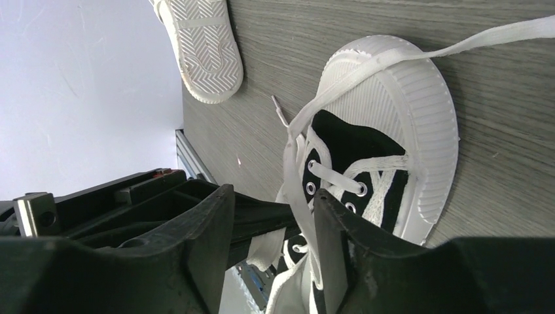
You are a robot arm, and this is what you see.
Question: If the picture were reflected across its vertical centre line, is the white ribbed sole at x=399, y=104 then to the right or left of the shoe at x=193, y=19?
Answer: left

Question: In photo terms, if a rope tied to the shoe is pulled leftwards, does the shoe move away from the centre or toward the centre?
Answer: away from the centre

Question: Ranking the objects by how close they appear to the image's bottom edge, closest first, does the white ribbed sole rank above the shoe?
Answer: yes

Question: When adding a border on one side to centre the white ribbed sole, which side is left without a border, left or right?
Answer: left

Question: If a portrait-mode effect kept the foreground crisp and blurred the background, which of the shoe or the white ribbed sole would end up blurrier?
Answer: the shoe

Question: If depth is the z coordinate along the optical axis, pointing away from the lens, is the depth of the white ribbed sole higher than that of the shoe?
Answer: no

